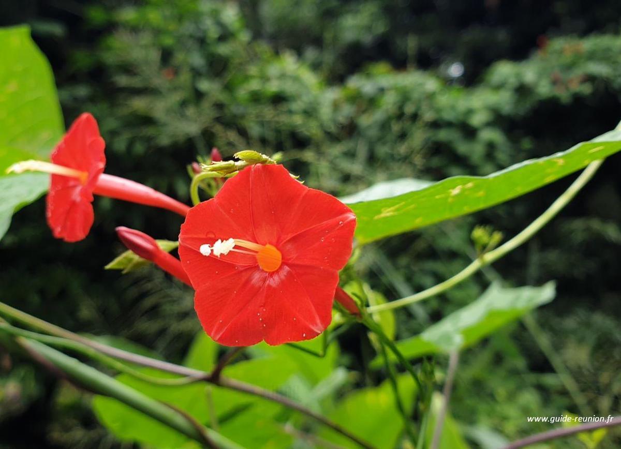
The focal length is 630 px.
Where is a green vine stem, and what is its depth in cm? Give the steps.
Location: (502, 247)
Opposite edges: (370, 312), (603, 161)
Size in the image = sqrt((603 - 370)^2 + (312 - 161)^2) = 278 px
Real size: about 3.9 cm
Depth = focal length * real size / size in the image = 630 * 3.9 / 278 = 8.8 cm
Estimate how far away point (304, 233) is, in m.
0.063
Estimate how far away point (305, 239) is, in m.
0.063
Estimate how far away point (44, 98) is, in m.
0.105
